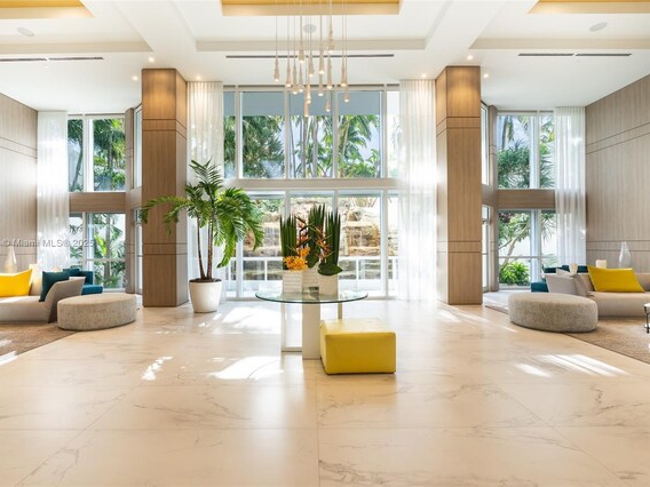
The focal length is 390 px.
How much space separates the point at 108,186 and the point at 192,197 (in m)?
4.86

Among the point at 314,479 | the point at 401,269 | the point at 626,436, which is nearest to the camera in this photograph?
the point at 314,479

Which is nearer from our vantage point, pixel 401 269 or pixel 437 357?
pixel 437 357

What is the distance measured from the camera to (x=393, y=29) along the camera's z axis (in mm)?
6942

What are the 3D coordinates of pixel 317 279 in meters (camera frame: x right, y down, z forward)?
(-0.09, 0.42, 4.60)

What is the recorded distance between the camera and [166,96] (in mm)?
7795

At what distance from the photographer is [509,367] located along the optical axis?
13.0 feet

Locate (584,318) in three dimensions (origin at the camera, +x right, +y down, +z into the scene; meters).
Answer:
(3.58, 1.04, 5.55)

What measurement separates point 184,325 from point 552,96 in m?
9.81

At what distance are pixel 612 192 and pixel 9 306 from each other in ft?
41.1

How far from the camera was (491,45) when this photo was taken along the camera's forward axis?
729cm

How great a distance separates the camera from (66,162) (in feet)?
33.3

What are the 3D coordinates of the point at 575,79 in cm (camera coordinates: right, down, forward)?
(544, -358, 872)

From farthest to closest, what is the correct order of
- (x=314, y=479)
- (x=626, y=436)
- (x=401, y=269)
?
1. (x=401, y=269)
2. (x=626, y=436)
3. (x=314, y=479)

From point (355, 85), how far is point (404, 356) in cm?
674

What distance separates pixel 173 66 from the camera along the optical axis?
25.6ft

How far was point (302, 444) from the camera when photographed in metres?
2.41

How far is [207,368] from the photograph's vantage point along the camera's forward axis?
3.90m

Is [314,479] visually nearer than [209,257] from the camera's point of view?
Yes

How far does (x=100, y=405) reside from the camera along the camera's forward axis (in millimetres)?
2986

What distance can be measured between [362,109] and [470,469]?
26.7 ft

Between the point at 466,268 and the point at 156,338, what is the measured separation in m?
5.86

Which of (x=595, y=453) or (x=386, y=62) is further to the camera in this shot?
(x=386, y=62)
